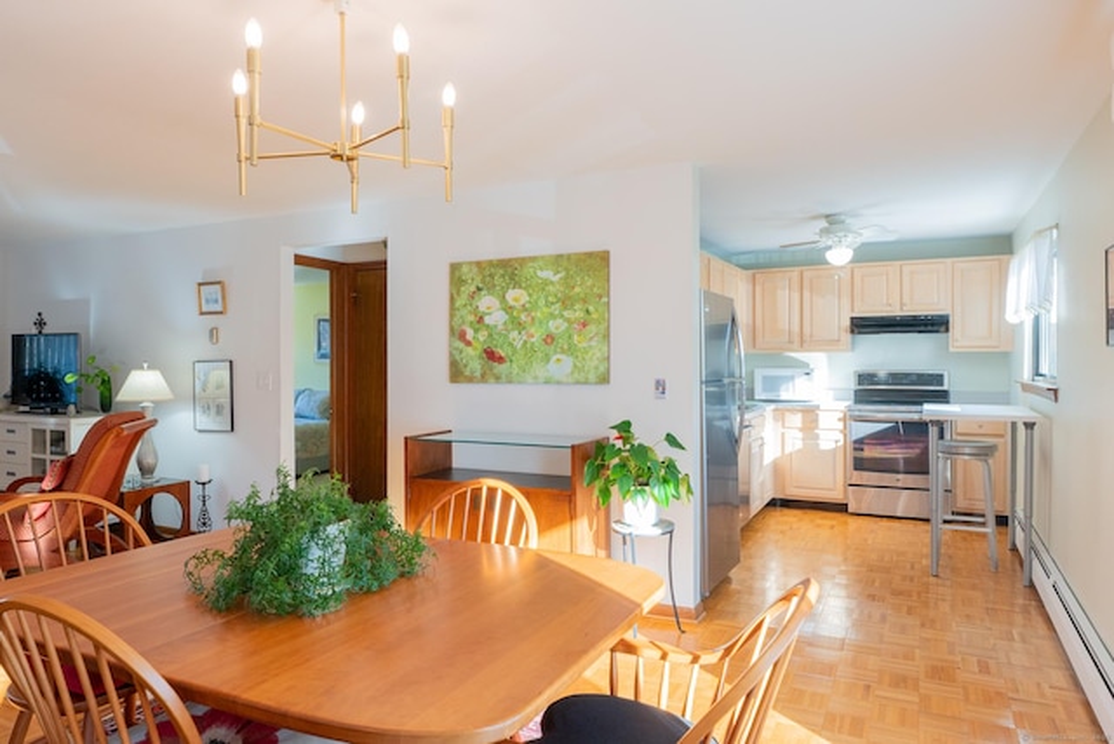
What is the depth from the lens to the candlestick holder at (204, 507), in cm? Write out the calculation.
Edges: (204, 480), (204, 532)
Real size parallel to the image plane: about 36.3 cm
Apparent size = 532 - 480 = 52 px
Focal length: about 730 px
Distance = focal length * real size / apparent size = 730 * 36.3 / 52 = 509.6 cm
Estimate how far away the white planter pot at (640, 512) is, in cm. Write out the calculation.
Edges: (623, 512), (658, 512)
Real size parallel to the image plane: about 16.0 cm
Apparent size = 658 - 623 = 35 px
Distance = focal length * real size / apparent size = 730 * 16.0 / 35 = 333.7 cm
